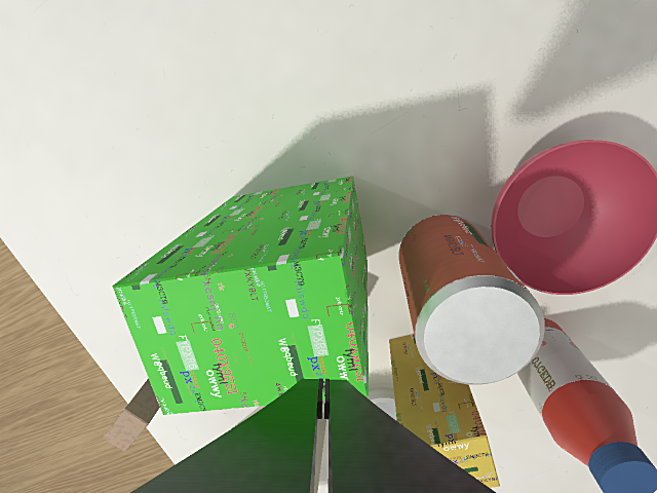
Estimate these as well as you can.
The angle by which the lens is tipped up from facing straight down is 21 degrees.
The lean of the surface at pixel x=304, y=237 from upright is 0 degrees.
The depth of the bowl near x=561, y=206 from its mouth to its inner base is 1.6 inches.
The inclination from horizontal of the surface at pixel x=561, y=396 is 90 degrees.
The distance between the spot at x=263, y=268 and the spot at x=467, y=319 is 4.4 inches.
